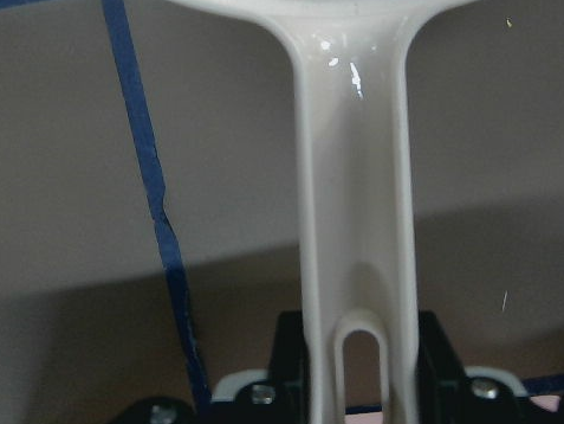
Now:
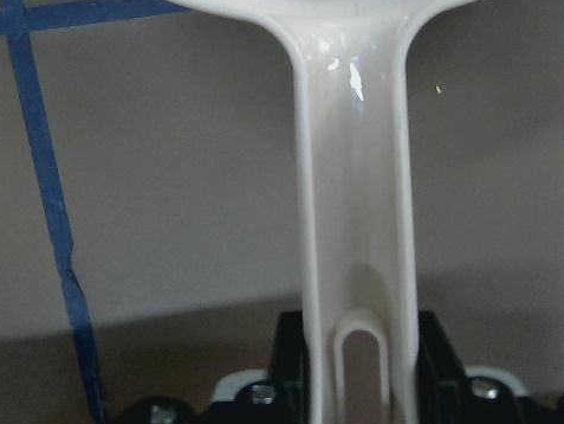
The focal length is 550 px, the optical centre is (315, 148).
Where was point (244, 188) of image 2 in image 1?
hidden
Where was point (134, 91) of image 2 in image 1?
[220, 39]
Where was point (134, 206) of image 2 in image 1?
[222, 149]
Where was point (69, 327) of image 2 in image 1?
[162, 268]
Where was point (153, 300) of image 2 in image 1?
[241, 238]
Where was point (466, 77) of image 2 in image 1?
[534, 11]
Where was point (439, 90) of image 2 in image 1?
[509, 24]
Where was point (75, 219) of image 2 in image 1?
[166, 164]
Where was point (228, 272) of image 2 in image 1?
hidden
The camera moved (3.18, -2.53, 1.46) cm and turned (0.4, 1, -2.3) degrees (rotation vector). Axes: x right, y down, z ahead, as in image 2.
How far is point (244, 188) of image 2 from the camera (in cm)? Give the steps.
In image 1: hidden, so can't triangulate
Depth: about 24.4 cm
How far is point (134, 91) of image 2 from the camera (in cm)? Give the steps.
In image 1: (220, 39)
Lens distortion: small
Without the rotation = (220, 39) rotated by (-0.4, -1, 2.3) degrees = (215, 39)
Parallax in x = 215 - 134 = 81 px
Pixels from centre = 215 - 315 = -100 px
Depth = (focal length * move right - pixels from centre * move ahead) / parallax = (550 * 3.18 - (-100) * 1.46) / 81 = (1749 - (-146)) / 81 = 1895 / 81 = 23.4 cm
